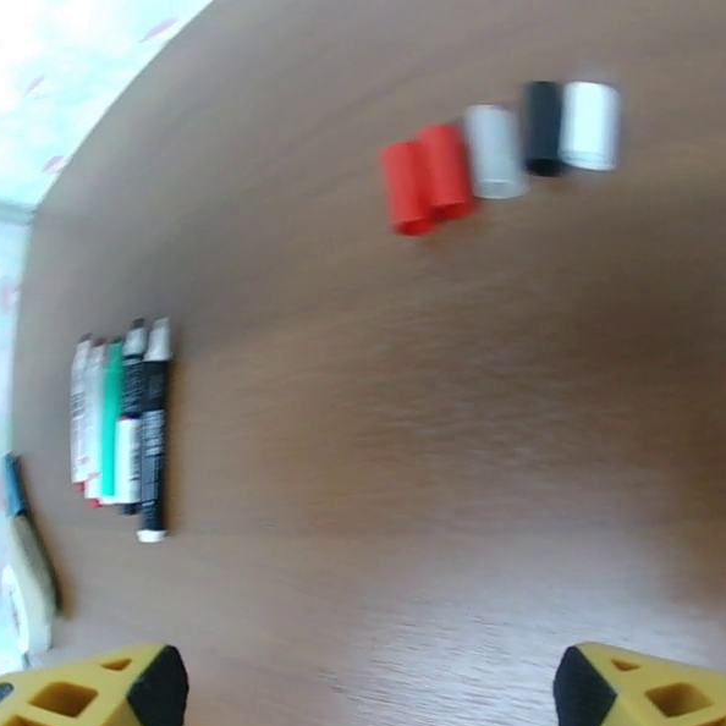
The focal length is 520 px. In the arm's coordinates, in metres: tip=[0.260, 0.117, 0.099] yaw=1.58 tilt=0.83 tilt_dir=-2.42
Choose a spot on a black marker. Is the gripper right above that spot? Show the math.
Black marker: pixel (159, 355)
Going straight down, the gripper lands at: (545, 576)
Error right in the picture ≈ -0.224 m
Error up in the picture ≈ 0.105 m
Picture right, in the arm's axes = (cos(yaw), sin(yaw)) = (cos(1.58), sin(1.58)) = (-0.009, 1.000)
Picture up, in the arm's axes = (-sin(yaw), cos(yaw)) = (-1.000, -0.009)
Move = error right · picture right + error up · picture up = -0.224 · (-0.009, 1.000) + 0.105 · (-1.000, -0.009) = (-0.103, -0.225) m
New position = tip + move = (0.260, 0.117) + (-0.103, -0.225) = (0.157, -0.108) m
Distance to move = √((-0.103)² + (-0.225)²) = 0.247 m
Lined up (within 0.02 m)? 0.247 ≥ 0.02, so no
